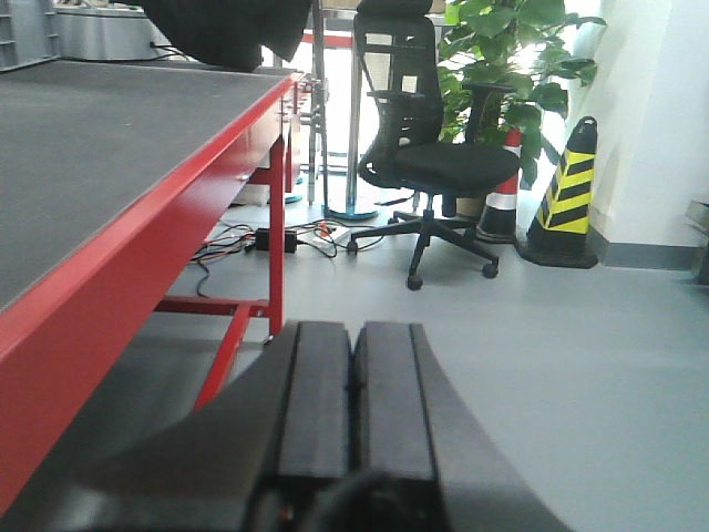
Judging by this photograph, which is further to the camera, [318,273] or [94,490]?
[318,273]

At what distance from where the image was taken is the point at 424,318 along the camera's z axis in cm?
189.1

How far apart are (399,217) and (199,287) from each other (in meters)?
1.035

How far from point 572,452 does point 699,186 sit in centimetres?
145.0

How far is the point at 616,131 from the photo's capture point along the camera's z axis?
2.336 meters

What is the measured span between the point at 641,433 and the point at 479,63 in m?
1.771

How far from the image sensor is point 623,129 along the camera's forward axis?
228.7 cm

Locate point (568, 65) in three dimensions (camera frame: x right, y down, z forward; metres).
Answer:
(1.056, -0.816, 2.581)

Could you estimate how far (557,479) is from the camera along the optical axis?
4.092 ft

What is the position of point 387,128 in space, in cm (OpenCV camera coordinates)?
(15.9, -41.6, 203.5)

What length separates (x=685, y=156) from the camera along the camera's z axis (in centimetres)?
217.8

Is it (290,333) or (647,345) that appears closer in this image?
(290,333)

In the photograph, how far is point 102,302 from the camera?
16.52 inches

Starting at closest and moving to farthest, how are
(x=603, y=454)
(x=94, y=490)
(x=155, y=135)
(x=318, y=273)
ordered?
(x=94, y=490), (x=155, y=135), (x=603, y=454), (x=318, y=273)

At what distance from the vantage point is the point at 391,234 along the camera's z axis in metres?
2.349

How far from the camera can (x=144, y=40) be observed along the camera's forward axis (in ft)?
5.687

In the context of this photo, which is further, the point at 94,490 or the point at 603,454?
the point at 603,454

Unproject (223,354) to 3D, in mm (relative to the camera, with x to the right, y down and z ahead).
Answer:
(-316, 299, 1412)

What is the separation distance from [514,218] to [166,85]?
181.2cm

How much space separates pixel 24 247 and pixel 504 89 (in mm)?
2069

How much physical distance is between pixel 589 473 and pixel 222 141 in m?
1.118

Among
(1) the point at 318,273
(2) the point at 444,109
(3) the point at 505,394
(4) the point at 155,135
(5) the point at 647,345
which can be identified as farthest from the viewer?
(2) the point at 444,109

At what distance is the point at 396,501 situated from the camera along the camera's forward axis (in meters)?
0.073
